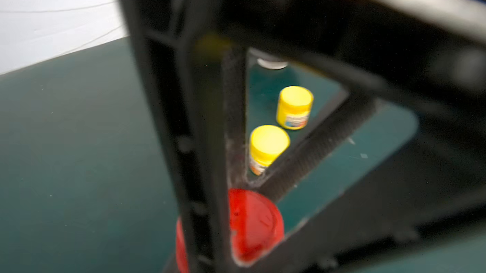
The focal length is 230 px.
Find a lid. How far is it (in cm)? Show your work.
Location: (295, 94)
Edges: (279, 98), (312, 100)
Apparent span = √((312 − 279)² + (100 − 98)²) = 33 px
True span ≈ 3.3 cm
Distance = focal length × true span / apparent span = 230 × 3.3 / 33 = 23.0 cm
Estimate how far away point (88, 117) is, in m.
0.271
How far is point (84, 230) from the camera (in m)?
0.178
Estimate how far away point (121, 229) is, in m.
0.178
